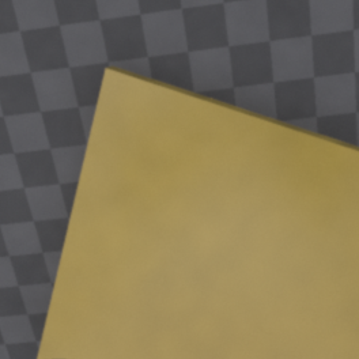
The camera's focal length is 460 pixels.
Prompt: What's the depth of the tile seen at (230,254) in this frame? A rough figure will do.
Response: ~14 cm.

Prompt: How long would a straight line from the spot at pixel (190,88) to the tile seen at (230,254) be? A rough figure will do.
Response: ~5 cm.

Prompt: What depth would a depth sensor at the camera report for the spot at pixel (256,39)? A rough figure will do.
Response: ~12 cm.

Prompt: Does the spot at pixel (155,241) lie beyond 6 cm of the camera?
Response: Yes.

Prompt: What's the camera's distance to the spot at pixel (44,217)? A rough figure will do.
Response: ~15 cm.

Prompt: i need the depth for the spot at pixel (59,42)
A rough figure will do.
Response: ~13 cm.

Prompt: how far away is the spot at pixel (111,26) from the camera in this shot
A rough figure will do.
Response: ~13 cm.

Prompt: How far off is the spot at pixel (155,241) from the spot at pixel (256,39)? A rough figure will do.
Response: ~7 cm.

